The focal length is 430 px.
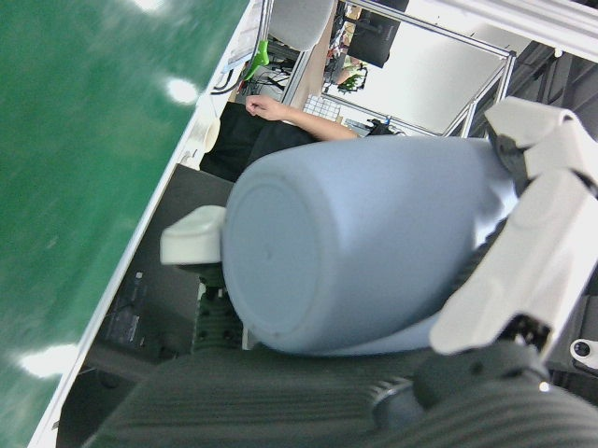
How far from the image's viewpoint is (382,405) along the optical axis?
7.6 centimetres

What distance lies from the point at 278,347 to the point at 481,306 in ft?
0.155

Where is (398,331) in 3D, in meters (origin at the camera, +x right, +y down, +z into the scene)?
(0.023, 0.025, 0.103)

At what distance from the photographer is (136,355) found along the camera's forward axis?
594mm

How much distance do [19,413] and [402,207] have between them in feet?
0.828

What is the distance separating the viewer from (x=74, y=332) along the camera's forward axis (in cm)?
27.1

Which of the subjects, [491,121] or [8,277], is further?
[8,277]

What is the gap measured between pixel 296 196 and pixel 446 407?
53 millimetres

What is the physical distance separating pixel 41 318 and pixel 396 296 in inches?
8.11

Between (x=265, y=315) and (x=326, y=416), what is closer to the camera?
(x=326, y=416)

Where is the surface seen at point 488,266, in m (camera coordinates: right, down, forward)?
(0.035, 0.007, 0.080)

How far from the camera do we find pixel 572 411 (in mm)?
61

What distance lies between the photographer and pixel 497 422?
0.197ft

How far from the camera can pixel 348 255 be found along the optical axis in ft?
0.302

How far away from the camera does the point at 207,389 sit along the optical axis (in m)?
0.083

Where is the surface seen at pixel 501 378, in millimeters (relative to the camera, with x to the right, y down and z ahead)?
(31, 23, 66)

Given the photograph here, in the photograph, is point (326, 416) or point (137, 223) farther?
point (137, 223)

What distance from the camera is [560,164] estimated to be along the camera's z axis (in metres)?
0.083

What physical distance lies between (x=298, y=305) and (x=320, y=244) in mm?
16

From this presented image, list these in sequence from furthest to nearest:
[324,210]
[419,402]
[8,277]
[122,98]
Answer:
[122,98], [8,277], [324,210], [419,402]

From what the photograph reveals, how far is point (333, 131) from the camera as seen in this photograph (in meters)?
1.373

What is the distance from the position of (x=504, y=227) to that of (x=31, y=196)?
7.17 inches

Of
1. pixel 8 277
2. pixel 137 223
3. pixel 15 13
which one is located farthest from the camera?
pixel 137 223
